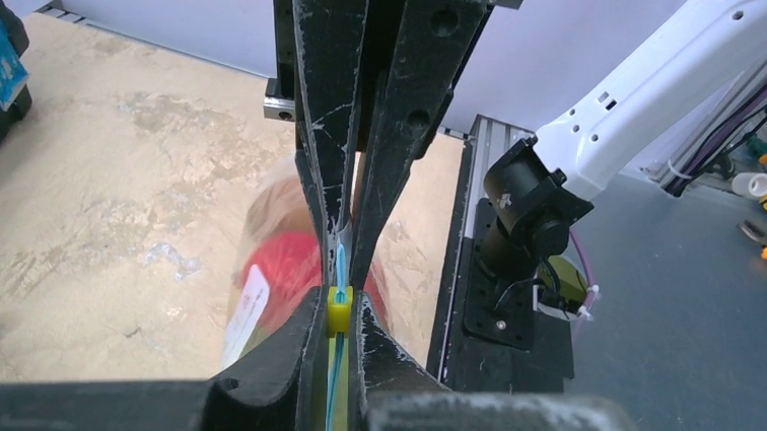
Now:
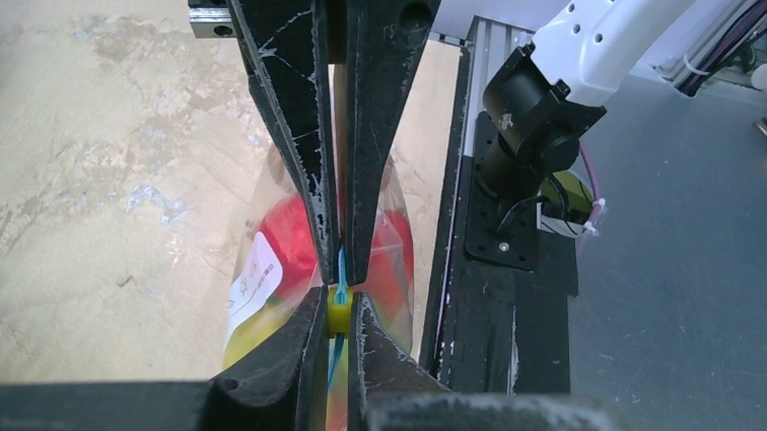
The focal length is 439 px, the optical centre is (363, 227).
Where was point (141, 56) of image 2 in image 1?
[174, 129]
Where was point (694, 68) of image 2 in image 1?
[678, 172]
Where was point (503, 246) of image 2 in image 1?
[500, 325]
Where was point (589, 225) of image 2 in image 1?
[584, 310]
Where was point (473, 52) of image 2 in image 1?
[475, 145]
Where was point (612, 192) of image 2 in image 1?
[605, 280]
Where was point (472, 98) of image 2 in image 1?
[473, 186]
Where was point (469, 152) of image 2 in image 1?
[469, 234]
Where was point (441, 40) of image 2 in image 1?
[447, 133]
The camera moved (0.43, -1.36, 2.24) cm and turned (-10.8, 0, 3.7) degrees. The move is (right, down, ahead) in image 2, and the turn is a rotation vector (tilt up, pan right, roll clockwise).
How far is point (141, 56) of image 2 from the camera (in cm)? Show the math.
Match in image 1: (174, 129)
Lens distortion: small
Without the rotation = (174, 129) rotated by (10.8, 0, -3.7) degrees = (154, 51)
Shift in x = 154 - 141 = 13 px
Pixels from centre = 154 - 363 = -209 px
Depth = (focal length * move right - pixels from centre * move ahead) / shift = (439 * 0.43 - (-209) * 2.24) / 13 = (188.77 - (-468.16)) / 13 = 656.93 / 13 = 50.5 cm
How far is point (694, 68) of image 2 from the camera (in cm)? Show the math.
Match in image 1: (678, 172)
Lens distortion: small
Without the rotation = (678, 172) rotated by (10.8, 0, -3.7) degrees = (686, 63)
Shift in x = 686 - 694 = -8 px, too small to triangulate
Depth by eye ≈ 57.9 cm
